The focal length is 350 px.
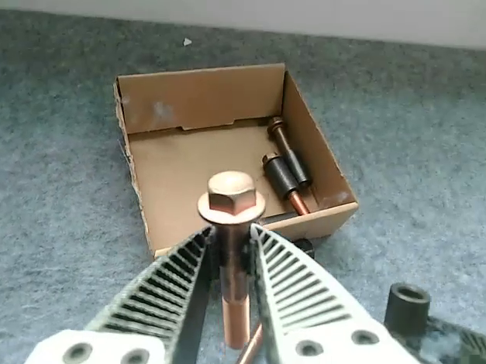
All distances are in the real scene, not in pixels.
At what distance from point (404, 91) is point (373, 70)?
4.5 centimetres

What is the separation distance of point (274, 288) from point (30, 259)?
0.22m

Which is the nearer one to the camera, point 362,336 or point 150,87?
point 362,336

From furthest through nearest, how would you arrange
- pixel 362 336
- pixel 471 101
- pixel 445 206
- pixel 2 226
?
pixel 471 101 > pixel 445 206 > pixel 2 226 > pixel 362 336

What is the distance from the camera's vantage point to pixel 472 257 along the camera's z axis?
1.025ft

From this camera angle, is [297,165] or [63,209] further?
[297,165]

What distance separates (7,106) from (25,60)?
59 millimetres

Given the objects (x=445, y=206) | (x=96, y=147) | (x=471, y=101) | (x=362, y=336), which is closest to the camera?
(x=362, y=336)

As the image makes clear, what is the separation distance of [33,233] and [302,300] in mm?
235

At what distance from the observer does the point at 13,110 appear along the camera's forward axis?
1.011ft

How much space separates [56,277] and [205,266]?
0.584ft

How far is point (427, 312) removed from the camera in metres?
0.16

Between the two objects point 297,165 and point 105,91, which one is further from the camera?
point 105,91

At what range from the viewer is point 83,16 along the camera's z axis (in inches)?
15.25

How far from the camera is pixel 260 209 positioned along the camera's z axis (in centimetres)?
11.8

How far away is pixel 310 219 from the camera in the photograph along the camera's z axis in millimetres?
245

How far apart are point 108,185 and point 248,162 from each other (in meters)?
0.12

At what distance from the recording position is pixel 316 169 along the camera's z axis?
304mm

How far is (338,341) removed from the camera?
2.95 inches

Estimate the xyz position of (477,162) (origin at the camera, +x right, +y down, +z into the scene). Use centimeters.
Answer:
(25.3, -2.1, 37.8)

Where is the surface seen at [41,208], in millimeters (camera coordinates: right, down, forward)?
(-153, 20, 267)

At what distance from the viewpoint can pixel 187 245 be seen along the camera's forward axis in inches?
4.61

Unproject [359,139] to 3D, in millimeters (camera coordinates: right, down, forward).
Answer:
(121, -45, 365)
